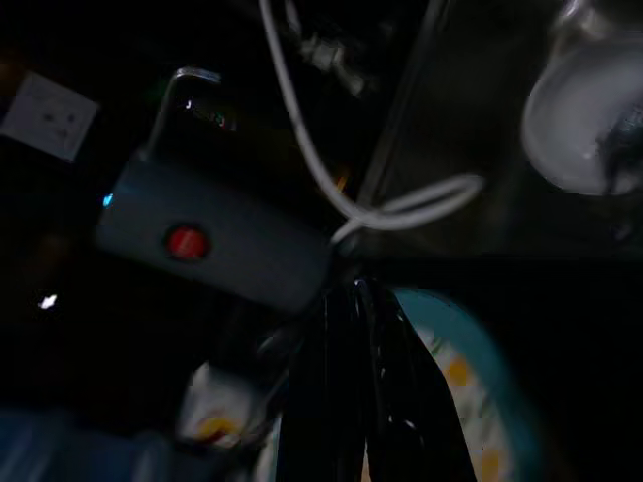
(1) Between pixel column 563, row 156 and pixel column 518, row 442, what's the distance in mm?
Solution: 406 millimeters
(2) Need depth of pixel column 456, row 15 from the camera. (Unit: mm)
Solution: 560 millimeters
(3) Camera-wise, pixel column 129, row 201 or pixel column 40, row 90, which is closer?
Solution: pixel column 129, row 201
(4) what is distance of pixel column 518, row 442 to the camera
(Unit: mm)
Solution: 149 millimeters
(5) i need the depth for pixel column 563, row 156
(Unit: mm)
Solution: 459 millimeters
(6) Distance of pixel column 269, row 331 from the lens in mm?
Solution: 524 millimeters
